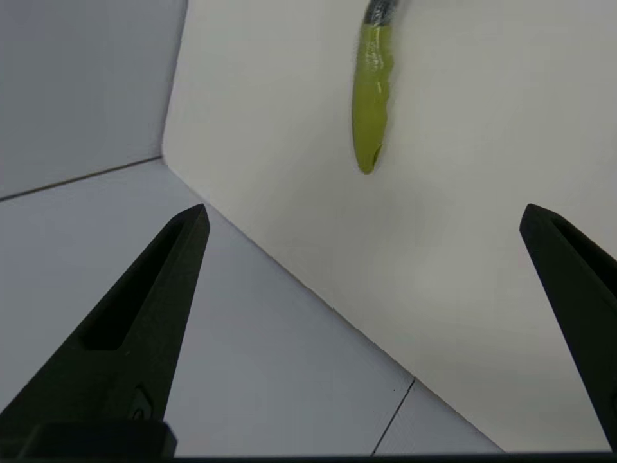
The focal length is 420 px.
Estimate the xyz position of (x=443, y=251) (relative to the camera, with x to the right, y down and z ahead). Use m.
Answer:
(0.118, 0.017, 0.353)

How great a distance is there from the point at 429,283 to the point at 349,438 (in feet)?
0.506

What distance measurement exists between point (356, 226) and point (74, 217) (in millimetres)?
282

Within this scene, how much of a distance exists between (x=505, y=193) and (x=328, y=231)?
0.573ft

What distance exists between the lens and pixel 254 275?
1.490ft

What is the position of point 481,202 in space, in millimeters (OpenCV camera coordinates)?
(137, -23, 320)

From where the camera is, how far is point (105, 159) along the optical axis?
18.51 inches

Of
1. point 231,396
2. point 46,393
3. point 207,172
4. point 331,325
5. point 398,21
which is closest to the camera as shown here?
point 46,393

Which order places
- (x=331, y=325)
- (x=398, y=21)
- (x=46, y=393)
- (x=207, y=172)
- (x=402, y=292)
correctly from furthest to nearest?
(x=207, y=172)
(x=331, y=325)
(x=402, y=292)
(x=398, y=21)
(x=46, y=393)

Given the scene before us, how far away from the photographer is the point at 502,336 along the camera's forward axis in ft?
1.143

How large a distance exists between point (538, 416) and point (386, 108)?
11.93 inches

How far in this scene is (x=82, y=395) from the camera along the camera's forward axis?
0.067 meters

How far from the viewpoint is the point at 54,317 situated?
1.158ft

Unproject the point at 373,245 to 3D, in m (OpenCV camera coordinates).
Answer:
(0.063, 0.014, 0.394)

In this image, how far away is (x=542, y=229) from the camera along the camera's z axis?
0.345 feet

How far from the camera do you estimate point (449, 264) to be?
1.162 ft

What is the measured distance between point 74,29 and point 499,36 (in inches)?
13.34

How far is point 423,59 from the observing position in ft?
1.010

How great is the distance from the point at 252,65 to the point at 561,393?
0.404 m

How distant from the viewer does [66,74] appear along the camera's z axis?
382mm

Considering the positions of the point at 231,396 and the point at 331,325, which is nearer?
the point at 231,396

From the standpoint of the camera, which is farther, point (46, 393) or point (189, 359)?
point (189, 359)

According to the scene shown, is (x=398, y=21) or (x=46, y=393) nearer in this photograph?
(x=46, y=393)
